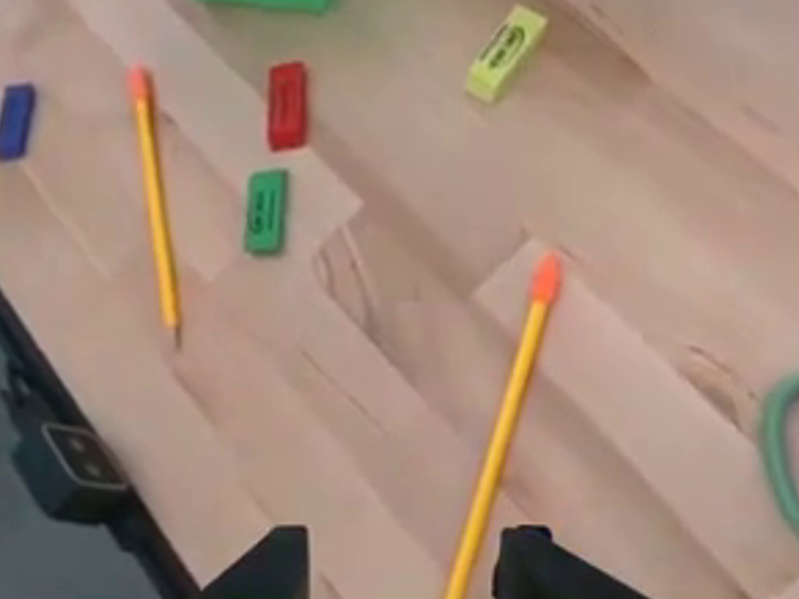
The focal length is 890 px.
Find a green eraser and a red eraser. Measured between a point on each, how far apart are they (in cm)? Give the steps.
Green eraser: pixel (264, 215), depth ≈ 48.4 cm
Red eraser: pixel (289, 100), depth ≈ 49.5 cm
Difference across the image ≈ 6.8 cm
Depth difference = 49.5 - 48.4 = 1.1 cm
Distance = √(difference across the image² + depth difference²) = √(6.8² + 1.1²) = 6.9 cm
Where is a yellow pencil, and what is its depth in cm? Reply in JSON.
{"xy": [545, 284], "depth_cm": 41.9}
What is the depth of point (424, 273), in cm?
44.8
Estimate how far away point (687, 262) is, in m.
0.40
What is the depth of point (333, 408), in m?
0.45
